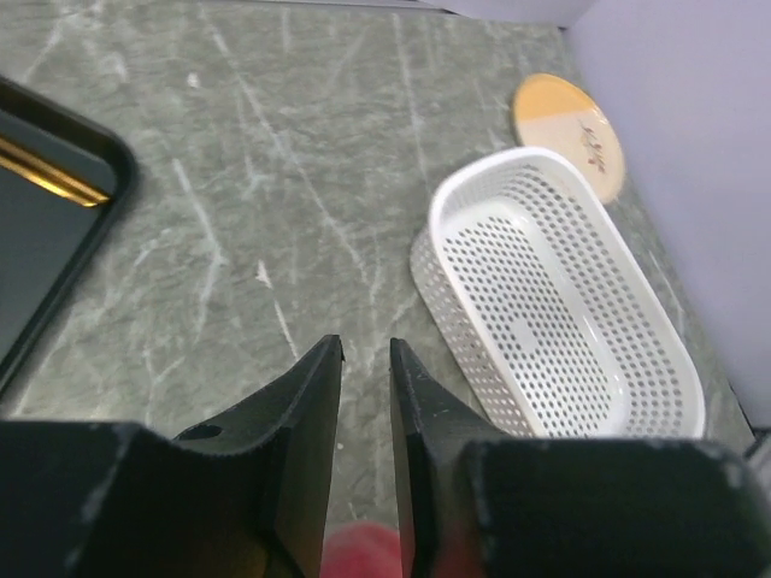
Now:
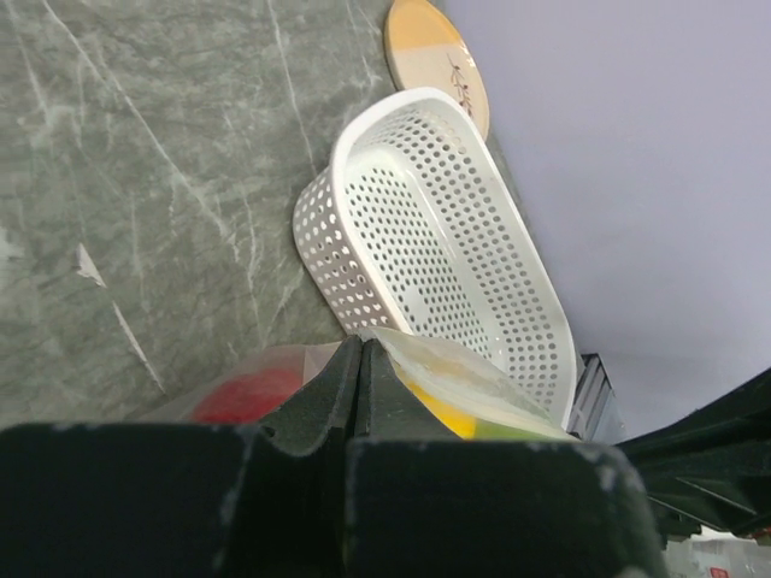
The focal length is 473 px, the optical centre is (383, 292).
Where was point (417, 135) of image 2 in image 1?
[529, 188]
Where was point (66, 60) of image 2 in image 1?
[267, 148]
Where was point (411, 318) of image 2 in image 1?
[517, 346]
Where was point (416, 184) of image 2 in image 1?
[533, 231]
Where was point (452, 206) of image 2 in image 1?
[566, 250]
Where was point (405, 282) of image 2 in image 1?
[513, 314]
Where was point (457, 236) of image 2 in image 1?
[573, 278]
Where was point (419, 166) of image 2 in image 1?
[535, 215]
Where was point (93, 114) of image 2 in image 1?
[278, 179]
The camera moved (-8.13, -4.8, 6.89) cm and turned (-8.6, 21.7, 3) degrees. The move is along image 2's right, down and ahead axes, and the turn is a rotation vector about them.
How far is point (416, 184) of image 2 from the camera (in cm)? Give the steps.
Match in image 1: (533, 231)
Lens distortion: small
Without the rotation = (533, 231) rotated by (8.6, -21.7, -3) degrees = (345, 157)
Shift in x = 345 - 416 = -71 px
Pixels from centre = 345 - 383 = -38 px
Depth = (focal length * move right - pixels from centre * move ahead) / shift = (473 * (-8.13) - (-38) * 6.89) / (-71) = (-3845.49 - (-261.82)) / (-71) = -3583.67 / (-71) = 50.5 cm
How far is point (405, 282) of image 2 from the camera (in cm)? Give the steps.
Match in image 1: (513, 314)
Lens distortion: small
Without the rotation = (513, 314) rotated by (8.6, -21.7, -3) degrees = (330, 240)
Shift in x = 330 - 405 = -75 px
Pixels from centre = 330 - 383 = -53 px
Depth = (focal length * move right - pixels from centre * move ahead) / shift = (473 * (-8.13) - (-53) * 6.89) / (-75) = (-3845.49 - (-365.17)) / (-75) = -3480.32 / (-75) = 46.4 cm
